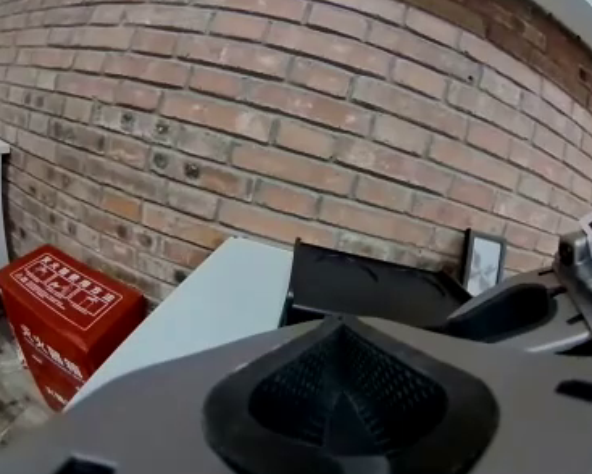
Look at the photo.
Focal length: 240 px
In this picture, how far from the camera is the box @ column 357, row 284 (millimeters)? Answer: 279 millimetres.
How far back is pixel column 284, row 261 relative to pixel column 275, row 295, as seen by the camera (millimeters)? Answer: 92 millimetres.
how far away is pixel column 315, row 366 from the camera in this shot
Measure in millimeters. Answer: 95 millimetres.
